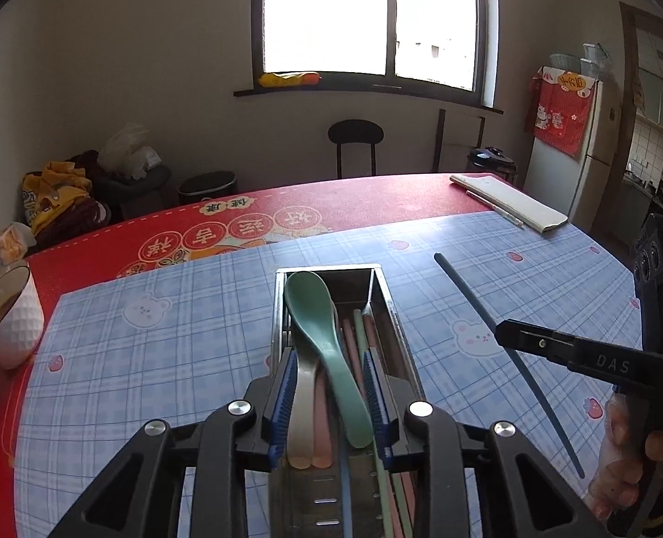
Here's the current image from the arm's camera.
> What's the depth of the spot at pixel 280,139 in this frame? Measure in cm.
Its depth is about 113.2 cm.
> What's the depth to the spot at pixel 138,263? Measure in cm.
Maybe 33.8 cm.
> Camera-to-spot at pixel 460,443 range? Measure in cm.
Maybe 6.0 cm.
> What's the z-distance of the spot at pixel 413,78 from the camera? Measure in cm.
127.0 cm, roughly.
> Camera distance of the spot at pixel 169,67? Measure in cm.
It's about 77.9 cm away.
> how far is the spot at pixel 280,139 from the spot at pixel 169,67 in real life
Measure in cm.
Straight line: 59.9 cm.
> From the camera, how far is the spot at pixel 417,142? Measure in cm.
Estimated at 136.4 cm.
